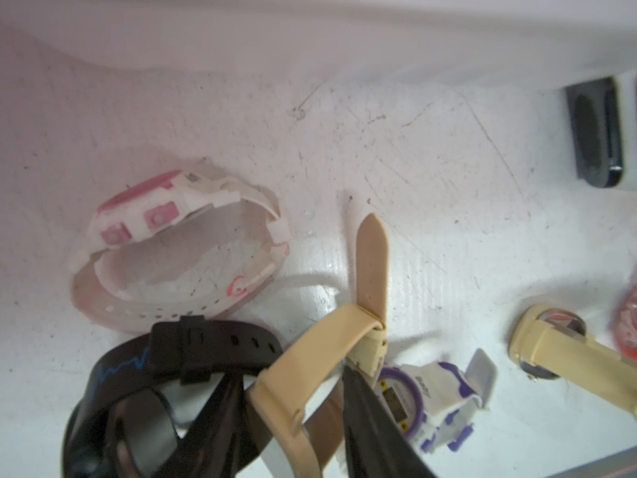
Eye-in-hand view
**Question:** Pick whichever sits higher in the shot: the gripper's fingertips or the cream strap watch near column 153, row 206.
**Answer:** the cream strap watch near column 153, row 206

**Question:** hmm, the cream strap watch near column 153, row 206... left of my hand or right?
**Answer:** left

